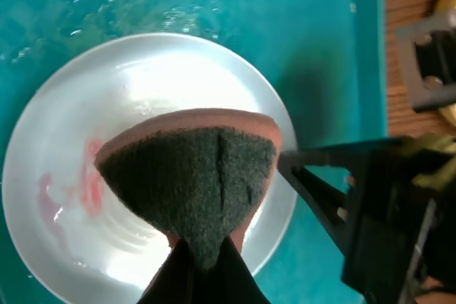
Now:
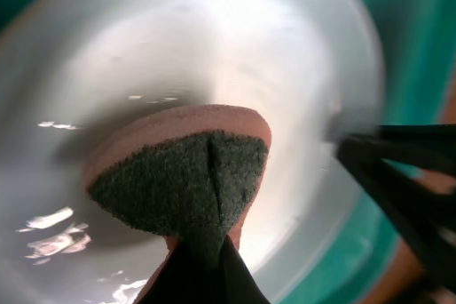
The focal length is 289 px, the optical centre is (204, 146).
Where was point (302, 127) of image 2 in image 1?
hidden
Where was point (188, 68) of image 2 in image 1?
[157, 110]
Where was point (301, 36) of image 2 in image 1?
[234, 92]
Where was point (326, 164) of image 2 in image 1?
[278, 186]
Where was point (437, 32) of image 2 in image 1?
[364, 89]
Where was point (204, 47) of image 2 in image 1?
[167, 98]
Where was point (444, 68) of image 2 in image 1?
[377, 114]
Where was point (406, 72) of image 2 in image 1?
[345, 118]
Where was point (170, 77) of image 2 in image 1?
[147, 114]
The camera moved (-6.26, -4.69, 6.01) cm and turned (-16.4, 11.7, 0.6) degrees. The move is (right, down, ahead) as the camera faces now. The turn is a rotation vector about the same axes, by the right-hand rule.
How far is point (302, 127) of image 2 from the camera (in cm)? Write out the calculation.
Match in image 1: hidden, so can't triangulate
Depth by eye: about 15.1 cm
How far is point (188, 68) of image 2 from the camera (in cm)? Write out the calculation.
Match in image 1: (157, 110)
Lens distortion: small
Without the rotation = (157, 110) rotated by (16.4, -11.7, -0.6) degrees = (85, 16)
Disparity in x = 85 - 188 = -103 px
Pixels from centre = 85 - 204 = -119 px
Depth = (focal length * move right - pixels from centre * move ahead) / disparity = (289 * (-6.26) - (-119) * 6.01) / (-103) = (-1809.14 - (-715.19)) / (-103) = -1093.95 / (-103) = 10.6 cm
